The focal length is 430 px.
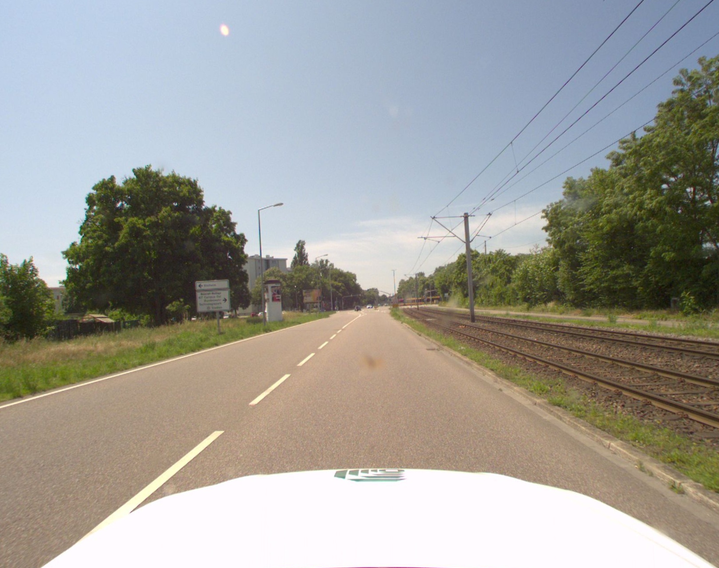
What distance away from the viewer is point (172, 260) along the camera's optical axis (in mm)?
44525

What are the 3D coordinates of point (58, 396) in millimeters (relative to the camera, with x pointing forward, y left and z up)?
(7813, 5468, -2042)

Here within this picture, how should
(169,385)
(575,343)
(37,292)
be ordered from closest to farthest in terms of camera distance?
(169,385) → (575,343) → (37,292)

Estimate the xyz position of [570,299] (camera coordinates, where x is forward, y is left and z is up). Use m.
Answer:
(37.92, -18.62, -1.37)

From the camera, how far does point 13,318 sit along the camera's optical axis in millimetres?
23732

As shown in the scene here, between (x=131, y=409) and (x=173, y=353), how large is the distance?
27.4ft

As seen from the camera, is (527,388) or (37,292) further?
(37,292)

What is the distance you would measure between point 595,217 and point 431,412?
29.1 m

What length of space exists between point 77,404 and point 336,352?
7.83m

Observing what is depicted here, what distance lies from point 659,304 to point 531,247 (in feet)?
72.0

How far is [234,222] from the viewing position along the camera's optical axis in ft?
158

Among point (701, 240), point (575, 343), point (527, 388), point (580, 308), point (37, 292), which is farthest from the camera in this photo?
point (580, 308)

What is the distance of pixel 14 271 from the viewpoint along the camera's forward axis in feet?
77.7

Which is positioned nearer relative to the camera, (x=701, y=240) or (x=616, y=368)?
(x=616, y=368)

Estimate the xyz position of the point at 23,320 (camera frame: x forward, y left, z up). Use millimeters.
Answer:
(24203, 18757, -2025)

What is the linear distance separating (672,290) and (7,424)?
29158mm

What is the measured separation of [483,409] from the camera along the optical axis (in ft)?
20.4

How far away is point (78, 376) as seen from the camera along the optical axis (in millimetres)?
9914

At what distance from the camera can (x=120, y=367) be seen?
11.3 meters

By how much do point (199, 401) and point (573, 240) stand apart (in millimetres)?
33617

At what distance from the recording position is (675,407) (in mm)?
5509

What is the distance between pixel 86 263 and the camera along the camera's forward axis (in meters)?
36.7

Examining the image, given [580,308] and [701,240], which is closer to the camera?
[701,240]
